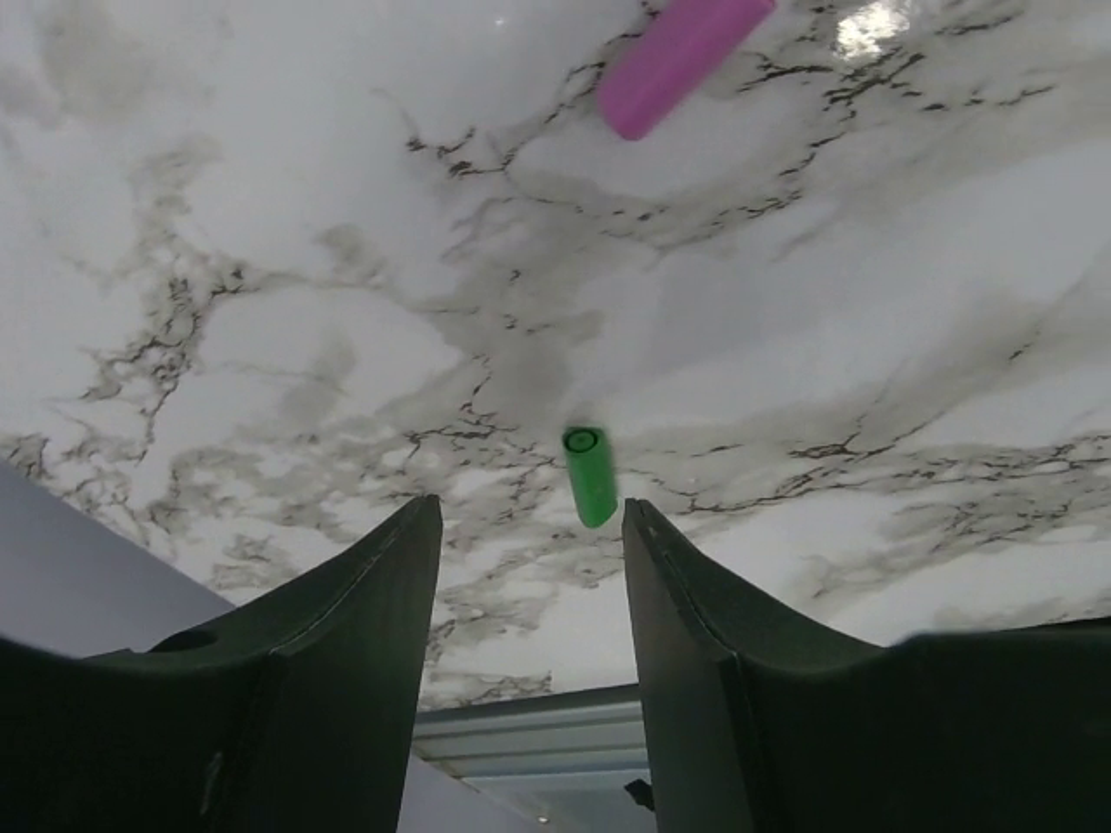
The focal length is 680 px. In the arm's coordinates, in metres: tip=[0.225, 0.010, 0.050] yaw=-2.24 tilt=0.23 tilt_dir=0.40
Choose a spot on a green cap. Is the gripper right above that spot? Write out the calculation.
Green cap: pixel (592, 472)
Going straight down, the gripper lands at: (567, 390)
Error right in the picture ≈ 0.008 m
Error up in the picture ≈ -0.023 m
Picture right, in the arm's axes = (cos(yaw), sin(yaw)) = (cos(-2.24), sin(-2.24)) = (-0.620, -0.784)
Picture up, in the arm's axes = (-sin(yaw), cos(yaw)) = (0.784, -0.620)
Move = error right · picture right + error up · picture up = 0.008 · (-0.620, -0.784) + (-0.023) · (0.784, -0.620) = (-0.023, 0.008) m
Goal = tip + move = (0.225, 0.010) + (-0.023, 0.008) = (0.202, 0.018) m
Distance to move = √((-0.023)² + 0.008²) = 0.024 m
Lined up (within 0.02 m)? 0.024 ≥ 0.02, so no
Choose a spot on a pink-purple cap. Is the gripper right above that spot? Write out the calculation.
Pink-purple cap: pixel (691, 35)
Going straight down, the gripper lands at: (567, 390)
Error right in the picture ≈ 0.022 m
Error up in the picture ≈ 0.087 m
Picture right, in the arm's axes = (cos(yaw), sin(yaw)) = (cos(-2.24), sin(-2.24)) = (-0.620, -0.784)
Picture up, in the arm's axes = (-sin(yaw), cos(yaw)) = (0.784, -0.620)
Move = error right · picture right + error up · picture up = 0.022 · (-0.620, -0.784) + 0.087 · (0.784, -0.620) = (0.055, -0.071) m
Goal = tip + move = (0.225, 0.010) + (0.055, -0.071) = (0.280, -0.061) m
Distance to move = √(0.055² + (-0.071)²) = 0.090 m
Lined up (within 0.02 m)? 0.090 ≥ 0.02, so no
